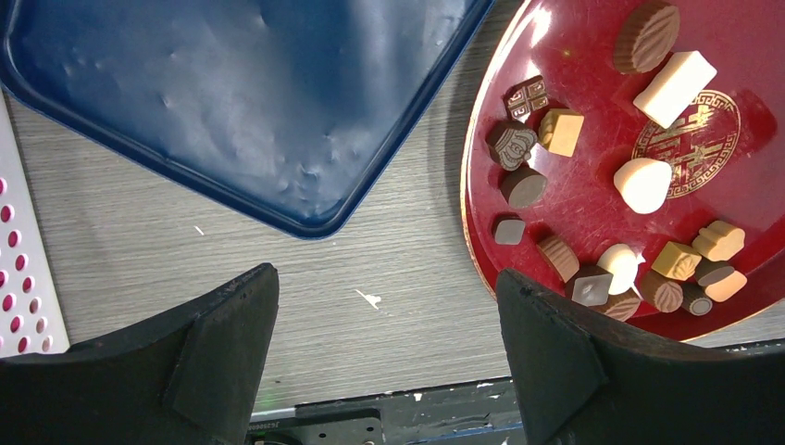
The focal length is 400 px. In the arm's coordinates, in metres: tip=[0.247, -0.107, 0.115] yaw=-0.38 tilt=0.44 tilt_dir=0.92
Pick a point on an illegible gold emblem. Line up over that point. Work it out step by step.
Illegible gold emblem: at (693, 146)
Spot straight below the gripper: (368, 187)
Error right in the picture: about 0.207 m
Error up in the picture: about 0.017 m
Picture right, in the arm's axes = (cos(yaw), sin(yaw)) = (cos(-0.38), sin(-0.38)) = (0.929, -0.371)
Picture up, in the arm's axes = (-sin(yaw), cos(yaw)) = (0.371, 0.929)
Move = error right * picture right + error up * picture up = 0.207 * (0.929, -0.371) + 0.017 * (0.371, 0.929) = (0.199, -0.061) m
Target = tip + move = (0.247, -0.107) + (0.199, -0.061) = (0.446, -0.168) m
Distance to move = sqrt(0.199^2 + (-0.061)^2) = 0.208 m
Lined up before the move (within 0.02 m)? 0.208 >= 0.02, so no
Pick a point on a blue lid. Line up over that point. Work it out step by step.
Blue lid: at (260, 96)
Spot straight below the gripper: (368, 187)
Error right in the picture: about -0.055 m
Error up in the picture: about 0.050 m
Picture right, in the arm's axes = (cos(yaw), sin(yaw)) = (cos(-0.38), sin(-0.38)) = (0.929, -0.371)
Picture up, in the arm's axes = (-sin(yaw), cos(yaw)) = (0.371, 0.929)
Move = error right * picture right + error up * picture up = -0.055 * (0.929, -0.371) + 0.050 * (0.371, 0.929) = (-0.033, 0.067) m
Target = tip + move = (0.247, -0.107) + (-0.033, 0.067) = (0.214, -0.040) m
Distance to move = sqrt((-0.033)^2 + 0.067^2) = 0.075 m
Lined up before the move (within 0.02 m)? 0.075 >= 0.02, so no
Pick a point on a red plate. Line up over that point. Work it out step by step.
Red plate: at (723, 147)
Spot straight below the gripper: (368, 187)
Error right in the picture: about 0.229 m
Error up in the picture: about 0.015 m
Picture right, in the arm's axes = (cos(yaw), sin(yaw)) = (cos(-0.38), sin(-0.38)) = (0.929, -0.371)
Picture up, in the arm's axes = (-sin(yaw), cos(yaw)) = (0.371, 0.929)
Move = error right * picture right + error up * picture up = 0.229 * (0.929, -0.371) + 0.015 * (0.371, 0.929) = (0.218, -0.071) m
Target = tip + move = (0.247, -0.107) + (0.218, -0.071) = (0.465, -0.178) m
Distance to move = sqrt(0.218^2 + (-0.071)^2) = 0.229 m
Lined up before the move (within 0.02 m)? 0.229 >= 0.02, so no
